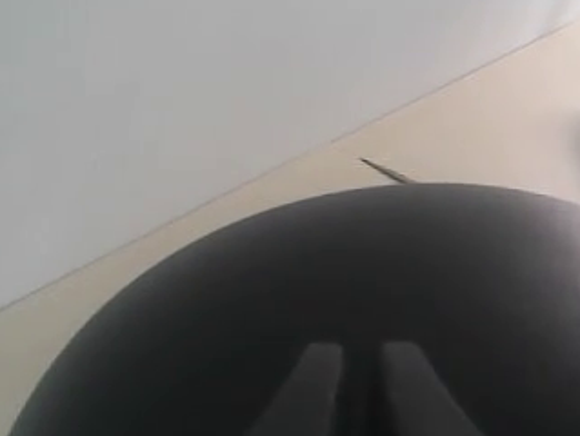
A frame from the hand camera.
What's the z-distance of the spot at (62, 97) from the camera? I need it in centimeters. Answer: Close to 61.3 centimeters.
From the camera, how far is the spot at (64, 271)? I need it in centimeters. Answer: The camera is 72.4 centimeters from the spot at (64, 271).
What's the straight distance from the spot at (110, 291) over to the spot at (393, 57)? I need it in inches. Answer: Looks like 17.1 inches.
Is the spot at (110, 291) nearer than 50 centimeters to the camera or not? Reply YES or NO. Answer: NO
